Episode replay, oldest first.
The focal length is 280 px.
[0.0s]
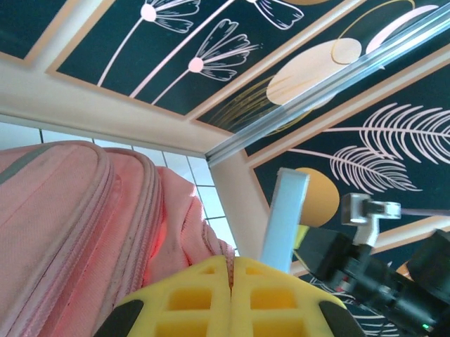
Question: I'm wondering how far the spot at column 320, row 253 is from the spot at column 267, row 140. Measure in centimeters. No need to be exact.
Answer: 58 cm

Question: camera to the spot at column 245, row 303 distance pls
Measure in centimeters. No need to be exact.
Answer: 6 cm

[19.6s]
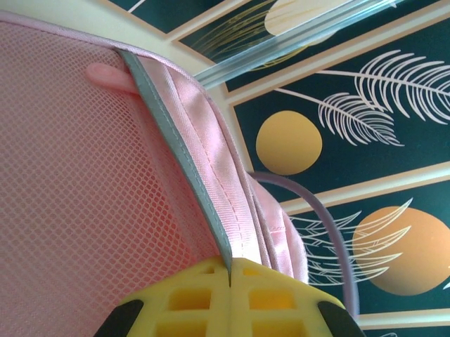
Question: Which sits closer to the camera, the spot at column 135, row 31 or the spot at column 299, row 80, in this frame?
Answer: the spot at column 135, row 31

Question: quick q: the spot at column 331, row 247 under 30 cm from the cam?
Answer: nope

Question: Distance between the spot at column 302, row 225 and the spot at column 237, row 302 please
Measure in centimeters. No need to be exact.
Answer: 77 cm

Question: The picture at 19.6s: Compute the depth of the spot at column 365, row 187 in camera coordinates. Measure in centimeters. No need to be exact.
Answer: 71 cm

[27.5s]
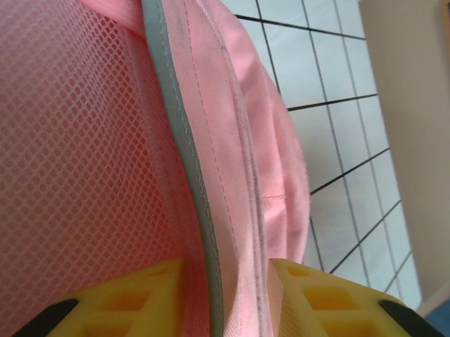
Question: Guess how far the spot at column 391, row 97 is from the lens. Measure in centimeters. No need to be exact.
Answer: 55 cm

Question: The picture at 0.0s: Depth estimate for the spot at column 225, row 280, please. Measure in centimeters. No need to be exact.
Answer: 7 cm

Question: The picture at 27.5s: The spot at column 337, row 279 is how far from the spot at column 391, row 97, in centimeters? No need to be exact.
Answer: 59 cm

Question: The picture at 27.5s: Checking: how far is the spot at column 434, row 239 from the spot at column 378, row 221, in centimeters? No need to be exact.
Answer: 22 cm

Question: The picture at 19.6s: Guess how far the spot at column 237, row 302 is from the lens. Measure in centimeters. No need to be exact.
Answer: 6 cm

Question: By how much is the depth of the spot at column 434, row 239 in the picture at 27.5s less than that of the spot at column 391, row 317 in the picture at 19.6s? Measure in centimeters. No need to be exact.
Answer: 17 cm

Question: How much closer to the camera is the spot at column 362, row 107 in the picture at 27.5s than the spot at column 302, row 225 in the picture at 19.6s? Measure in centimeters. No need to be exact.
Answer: 33 cm

